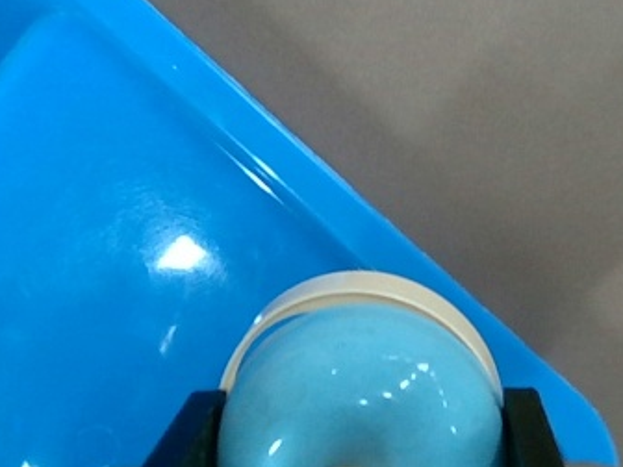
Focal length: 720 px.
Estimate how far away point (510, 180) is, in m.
0.237
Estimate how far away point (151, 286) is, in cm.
24.6
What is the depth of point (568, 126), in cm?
23.4
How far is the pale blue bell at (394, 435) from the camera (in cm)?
13.7
